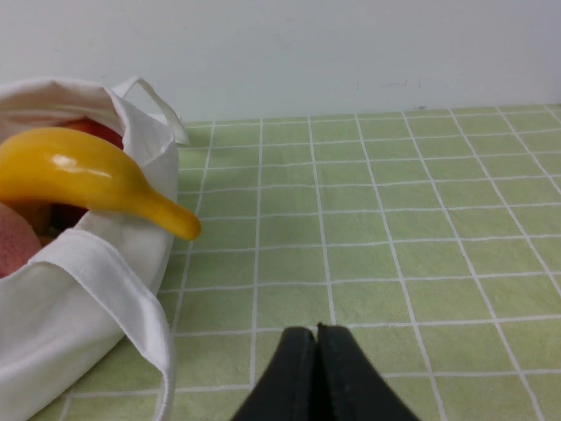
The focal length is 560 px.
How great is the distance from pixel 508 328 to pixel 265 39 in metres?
0.35

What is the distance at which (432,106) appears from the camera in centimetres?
58.4

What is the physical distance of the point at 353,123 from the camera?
1.861ft

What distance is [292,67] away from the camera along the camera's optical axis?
55.7cm

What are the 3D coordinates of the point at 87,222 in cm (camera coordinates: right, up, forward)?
(-9.9, -0.6, 29.3)

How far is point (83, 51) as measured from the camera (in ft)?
1.80

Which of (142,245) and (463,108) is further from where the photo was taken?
(463,108)

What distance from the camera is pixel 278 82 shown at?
567 millimetres

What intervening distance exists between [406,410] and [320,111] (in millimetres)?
523

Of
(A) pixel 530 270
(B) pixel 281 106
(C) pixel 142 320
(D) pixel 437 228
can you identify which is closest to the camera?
(C) pixel 142 320

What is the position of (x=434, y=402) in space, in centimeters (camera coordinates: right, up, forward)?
(8.0, -10.0, 28.9)

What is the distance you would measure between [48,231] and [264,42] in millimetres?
296

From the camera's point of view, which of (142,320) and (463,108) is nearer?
(142,320)

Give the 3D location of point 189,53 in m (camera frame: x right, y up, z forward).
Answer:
(-0.087, 0.152, 0.549)

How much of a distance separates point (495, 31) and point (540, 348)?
339 mm

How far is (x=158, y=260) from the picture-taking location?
320mm

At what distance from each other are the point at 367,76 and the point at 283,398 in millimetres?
512

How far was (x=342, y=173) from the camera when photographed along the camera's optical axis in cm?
48.8

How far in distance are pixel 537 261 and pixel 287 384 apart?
33.4 centimetres

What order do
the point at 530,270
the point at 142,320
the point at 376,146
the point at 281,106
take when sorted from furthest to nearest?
1. the point at 281,106
2. the point at 376,146
3. the point at 530,270
4. the point at 142,320

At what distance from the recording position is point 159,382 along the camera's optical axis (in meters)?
0.31

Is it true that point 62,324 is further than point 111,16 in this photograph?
No

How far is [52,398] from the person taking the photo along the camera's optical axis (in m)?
0.30
